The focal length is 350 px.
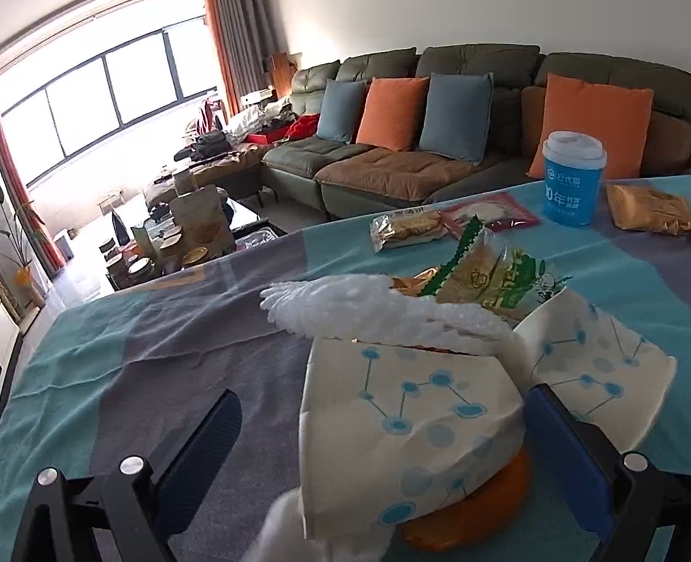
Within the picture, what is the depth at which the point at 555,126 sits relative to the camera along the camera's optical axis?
980 mm

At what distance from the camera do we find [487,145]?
132.9cm

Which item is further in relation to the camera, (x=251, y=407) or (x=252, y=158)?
(x=252, y=158)

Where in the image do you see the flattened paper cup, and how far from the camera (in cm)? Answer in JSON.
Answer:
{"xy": [407, 411], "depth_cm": 10.5}

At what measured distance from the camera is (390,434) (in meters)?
0.098

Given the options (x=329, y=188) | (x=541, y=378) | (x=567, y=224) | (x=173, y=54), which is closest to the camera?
(x=541, y=378)

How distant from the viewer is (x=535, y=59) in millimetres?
1143

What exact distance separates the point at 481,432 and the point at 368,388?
4.0cm

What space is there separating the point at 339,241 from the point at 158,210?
147.9 centimetres

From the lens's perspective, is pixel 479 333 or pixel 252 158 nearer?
pixel 479 333

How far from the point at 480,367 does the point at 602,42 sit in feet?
5.402

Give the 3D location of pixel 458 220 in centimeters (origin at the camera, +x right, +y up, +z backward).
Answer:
(9.9, 5.4, -29.7)

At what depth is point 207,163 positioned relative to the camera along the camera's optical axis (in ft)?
7.540

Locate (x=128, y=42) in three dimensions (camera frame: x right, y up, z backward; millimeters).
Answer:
(-3055, 3220, -3257)

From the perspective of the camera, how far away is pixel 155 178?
8.376 feet

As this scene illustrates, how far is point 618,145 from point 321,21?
2.665 meters

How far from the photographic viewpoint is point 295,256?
304 mm

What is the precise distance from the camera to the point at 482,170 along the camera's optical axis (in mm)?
1213
